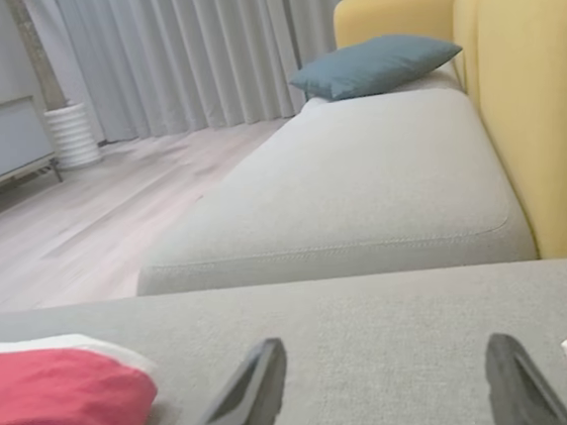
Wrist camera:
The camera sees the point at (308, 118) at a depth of 142 cm.
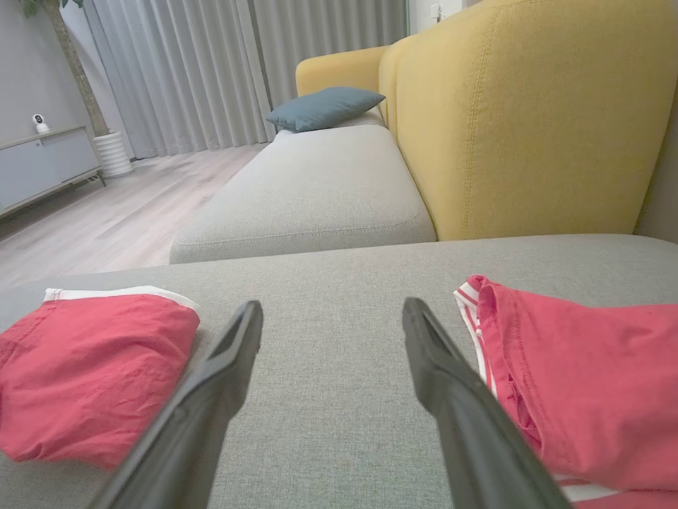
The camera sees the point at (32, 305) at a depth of 47 cm.
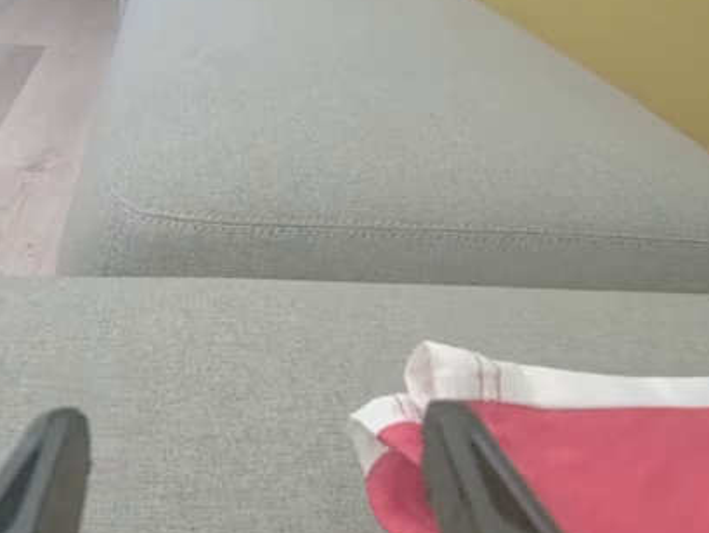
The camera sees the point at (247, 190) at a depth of 59 cm.
